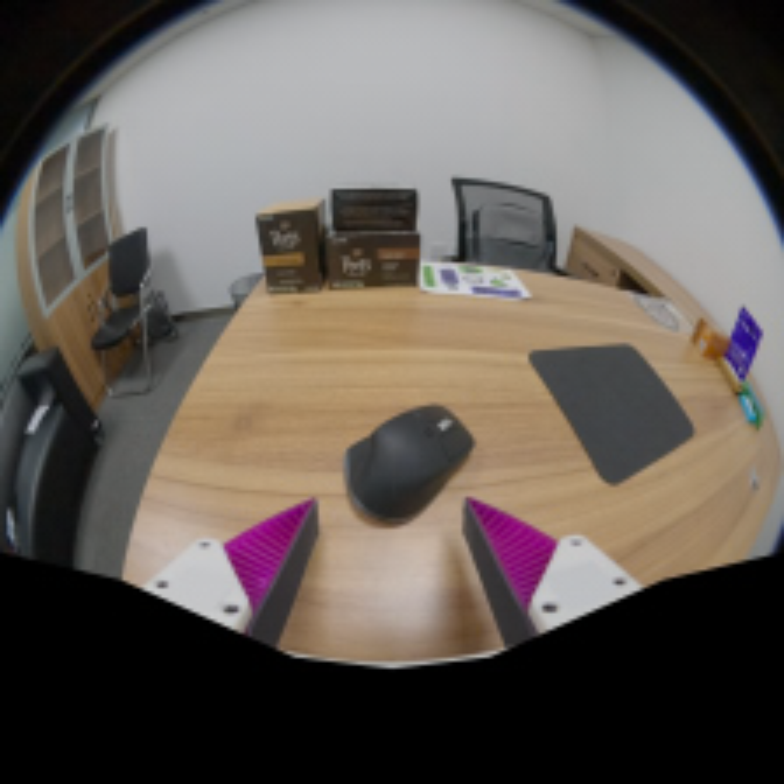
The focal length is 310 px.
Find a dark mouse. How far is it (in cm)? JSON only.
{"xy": [404, 463], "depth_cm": 21.5}
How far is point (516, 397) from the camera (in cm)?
32.0
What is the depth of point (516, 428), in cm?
28.9
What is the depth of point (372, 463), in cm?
22.0
